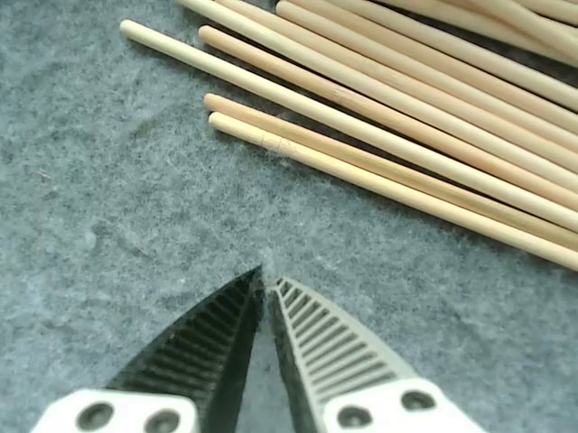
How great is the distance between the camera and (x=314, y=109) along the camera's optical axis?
0.445 feet

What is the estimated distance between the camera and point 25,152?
148 mm

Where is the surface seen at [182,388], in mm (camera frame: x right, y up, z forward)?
(-20, -32, 77)

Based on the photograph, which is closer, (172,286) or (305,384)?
(305,384)

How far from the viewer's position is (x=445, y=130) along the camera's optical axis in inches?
5.22

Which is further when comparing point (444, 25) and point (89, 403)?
point (444, 25)

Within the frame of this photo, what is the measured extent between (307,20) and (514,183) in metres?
0.087

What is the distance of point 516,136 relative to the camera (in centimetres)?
13.0

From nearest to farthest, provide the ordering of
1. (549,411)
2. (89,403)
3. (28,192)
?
(89,403) < (549,411) < (28,192)

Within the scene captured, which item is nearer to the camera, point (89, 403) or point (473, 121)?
point (89, 403)

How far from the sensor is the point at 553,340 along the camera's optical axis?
0.128m

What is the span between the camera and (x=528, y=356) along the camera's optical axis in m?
0.128

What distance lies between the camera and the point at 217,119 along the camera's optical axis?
0.140m

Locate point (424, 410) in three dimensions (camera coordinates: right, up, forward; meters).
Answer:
(0.022, -0.031, 0.066)

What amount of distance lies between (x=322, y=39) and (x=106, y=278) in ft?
0.362

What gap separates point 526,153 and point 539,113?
0.015 meters

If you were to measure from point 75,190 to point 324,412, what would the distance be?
12.0 cm

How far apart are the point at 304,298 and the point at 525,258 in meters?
0.075

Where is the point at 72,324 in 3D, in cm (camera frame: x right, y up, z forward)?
(-7.4, -3.8, 14.1)

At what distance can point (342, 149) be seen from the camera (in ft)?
0.442

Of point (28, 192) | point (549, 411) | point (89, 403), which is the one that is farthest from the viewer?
point (28, 192)

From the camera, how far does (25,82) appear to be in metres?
0.150

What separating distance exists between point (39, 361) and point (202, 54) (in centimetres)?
12.0
